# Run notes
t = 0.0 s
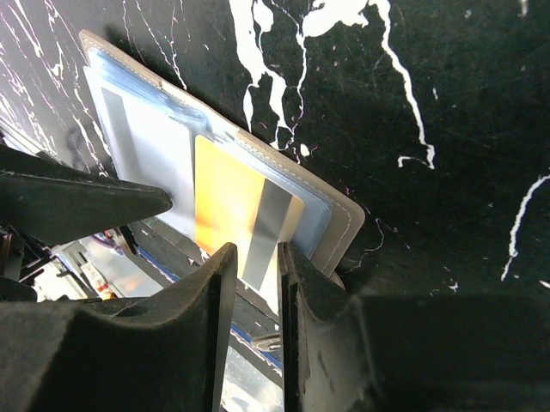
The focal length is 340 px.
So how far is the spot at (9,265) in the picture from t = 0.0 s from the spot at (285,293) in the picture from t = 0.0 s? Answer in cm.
about 15.1 centimeters

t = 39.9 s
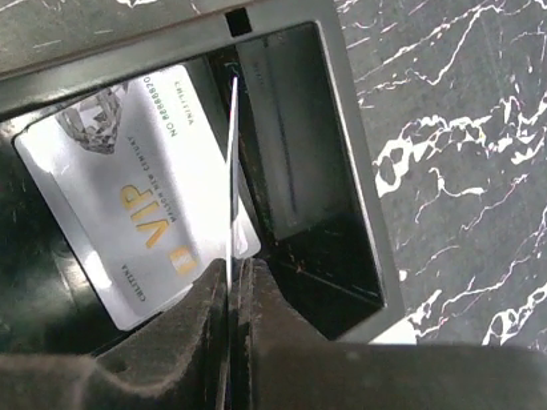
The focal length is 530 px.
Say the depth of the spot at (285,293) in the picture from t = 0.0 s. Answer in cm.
about 10.7 centimeters

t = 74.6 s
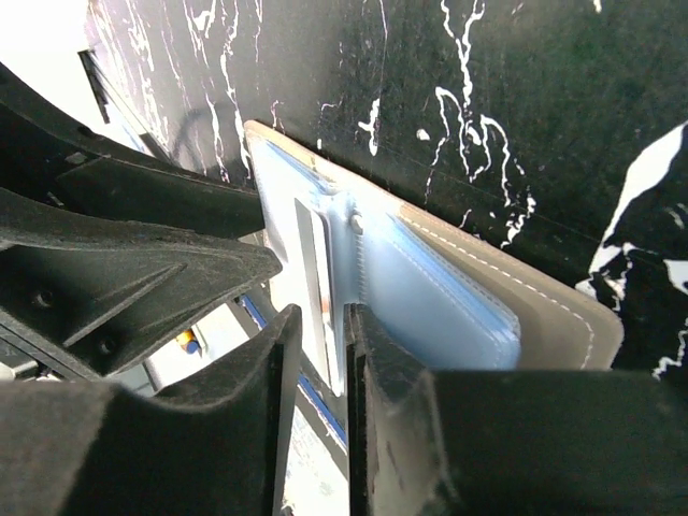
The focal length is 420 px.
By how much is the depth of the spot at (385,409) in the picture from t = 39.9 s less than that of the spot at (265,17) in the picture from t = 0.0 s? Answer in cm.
6.5 centimeters

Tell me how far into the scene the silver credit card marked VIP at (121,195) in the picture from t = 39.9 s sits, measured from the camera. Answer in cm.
about 19.7 centimeters

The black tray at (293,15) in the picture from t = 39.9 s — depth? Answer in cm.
about 14.7 centimeters

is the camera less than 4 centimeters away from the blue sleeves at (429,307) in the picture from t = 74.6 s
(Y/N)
N

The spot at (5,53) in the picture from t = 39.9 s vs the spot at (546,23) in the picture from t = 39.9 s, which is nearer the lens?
the spot at (5,53) in the picture from t = 39.9 s

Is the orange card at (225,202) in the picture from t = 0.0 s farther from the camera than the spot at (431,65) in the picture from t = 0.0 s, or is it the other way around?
the orange card at (225,202) in the picture from t = 0.0 s

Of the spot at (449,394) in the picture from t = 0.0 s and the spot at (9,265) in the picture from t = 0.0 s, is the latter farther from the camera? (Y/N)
Y

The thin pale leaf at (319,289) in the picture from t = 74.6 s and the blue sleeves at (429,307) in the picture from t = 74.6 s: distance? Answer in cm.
about 5.2 centimeters

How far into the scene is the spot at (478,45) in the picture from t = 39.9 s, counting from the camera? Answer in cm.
about 30.6 centimeters

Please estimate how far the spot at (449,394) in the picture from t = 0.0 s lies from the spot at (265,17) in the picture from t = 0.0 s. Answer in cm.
about 10.0 centimeters

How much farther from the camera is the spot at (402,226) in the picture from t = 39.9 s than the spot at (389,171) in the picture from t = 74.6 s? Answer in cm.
17.9 centimeters

